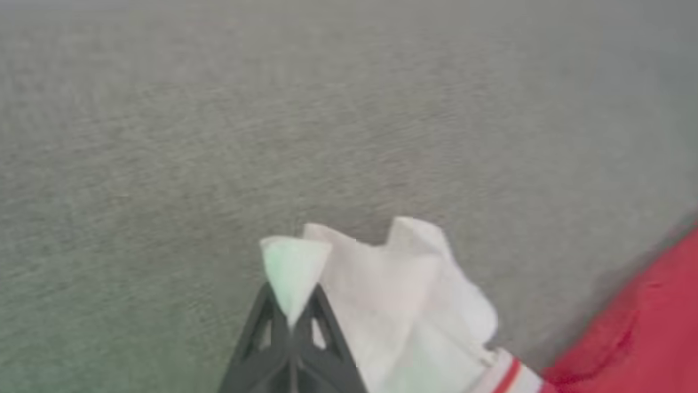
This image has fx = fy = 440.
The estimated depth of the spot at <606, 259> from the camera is 23.8cm.
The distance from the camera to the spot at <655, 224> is 26.1cm.
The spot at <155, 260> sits 13.5cm from the camera.
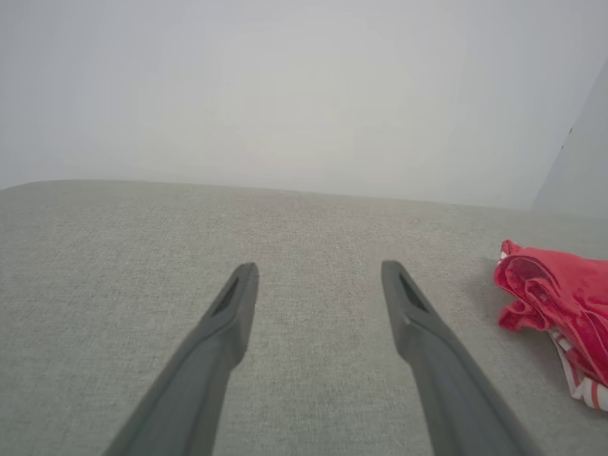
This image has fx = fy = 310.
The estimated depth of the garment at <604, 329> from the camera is 19.2cm.
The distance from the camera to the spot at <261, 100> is 53.8cm.
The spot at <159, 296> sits 25.2cm from the camera.
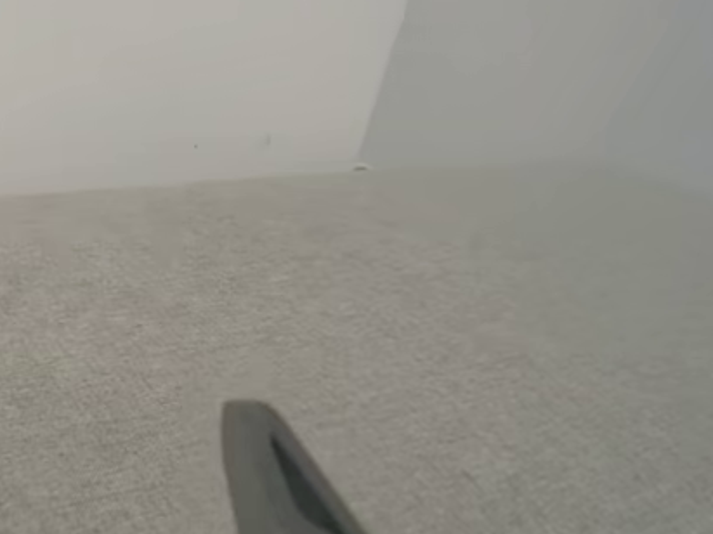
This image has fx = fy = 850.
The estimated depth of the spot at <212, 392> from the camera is 25.7cm.
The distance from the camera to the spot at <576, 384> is 32.4cm.
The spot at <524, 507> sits 25.6cm from the camera.
